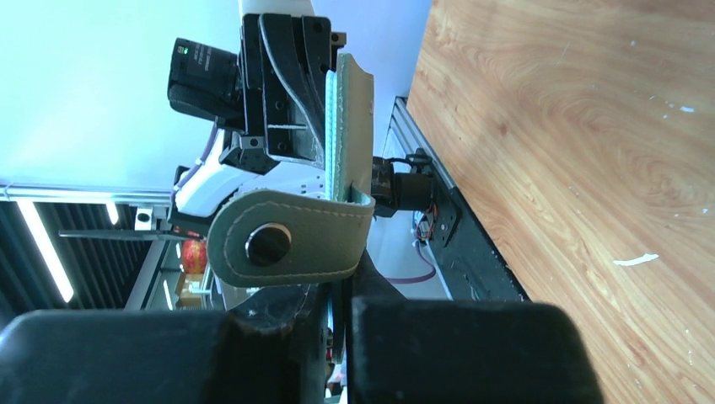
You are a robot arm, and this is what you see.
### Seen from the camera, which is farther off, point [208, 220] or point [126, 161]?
Point [126, 161].

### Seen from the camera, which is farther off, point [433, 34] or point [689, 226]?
Point [433, 34].

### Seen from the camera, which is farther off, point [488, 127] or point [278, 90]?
Point [488, 127].

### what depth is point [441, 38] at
Roughly 602 millimetres.

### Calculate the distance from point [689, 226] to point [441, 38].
Roughly 478 millimetres.

